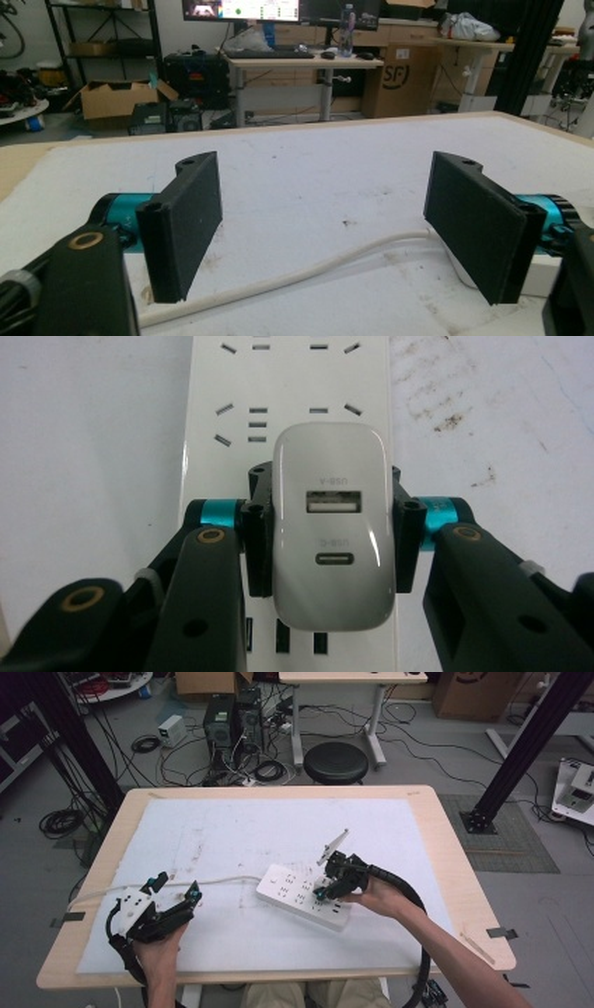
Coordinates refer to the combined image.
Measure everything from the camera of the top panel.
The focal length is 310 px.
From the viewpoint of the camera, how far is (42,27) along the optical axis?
242.1 cm

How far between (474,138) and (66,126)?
266.9cm

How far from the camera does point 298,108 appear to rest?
240.5 centimetres

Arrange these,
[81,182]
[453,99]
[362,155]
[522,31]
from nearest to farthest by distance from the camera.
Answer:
[81,182] < [362,155] < [522,31] < [453,99]

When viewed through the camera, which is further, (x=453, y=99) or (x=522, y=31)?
(x=453, y=99)

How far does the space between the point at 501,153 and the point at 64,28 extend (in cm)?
326.2

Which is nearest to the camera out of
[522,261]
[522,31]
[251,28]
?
[522,261]

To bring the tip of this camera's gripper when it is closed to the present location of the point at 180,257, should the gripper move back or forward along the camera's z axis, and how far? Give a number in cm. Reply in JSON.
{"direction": "back", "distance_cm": 3.8}

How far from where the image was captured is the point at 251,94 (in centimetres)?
200.8

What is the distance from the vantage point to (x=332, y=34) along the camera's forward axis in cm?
195.9

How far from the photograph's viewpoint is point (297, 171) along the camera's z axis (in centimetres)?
36.8

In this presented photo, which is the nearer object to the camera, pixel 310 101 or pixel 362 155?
pixel 362 155

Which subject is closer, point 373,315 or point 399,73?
point 373,315

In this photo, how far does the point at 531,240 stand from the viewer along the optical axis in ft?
0.218

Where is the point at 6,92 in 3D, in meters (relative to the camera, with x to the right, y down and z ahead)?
(-2.082, -0.548, 2.165)

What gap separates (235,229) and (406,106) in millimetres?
2774

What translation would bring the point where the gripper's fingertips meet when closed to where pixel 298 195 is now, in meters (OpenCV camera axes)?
(-0.008, 0.021, 0.208)

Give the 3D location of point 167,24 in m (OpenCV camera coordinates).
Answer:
(-1.162, -1.286, 2.703)

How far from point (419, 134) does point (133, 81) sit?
2.534 metres

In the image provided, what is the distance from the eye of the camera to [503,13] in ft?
6.978

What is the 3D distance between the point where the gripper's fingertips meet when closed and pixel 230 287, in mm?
135

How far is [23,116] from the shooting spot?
6.689ft

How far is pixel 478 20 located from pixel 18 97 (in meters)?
3.474

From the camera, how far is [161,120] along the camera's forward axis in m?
1.471

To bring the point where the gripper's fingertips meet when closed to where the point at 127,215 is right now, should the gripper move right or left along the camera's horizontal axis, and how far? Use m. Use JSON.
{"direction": "left", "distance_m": 0.053}

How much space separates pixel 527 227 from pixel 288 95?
82.30 inches

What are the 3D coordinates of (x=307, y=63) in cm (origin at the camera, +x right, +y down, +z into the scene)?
(4.9, -50.0, 145.5)
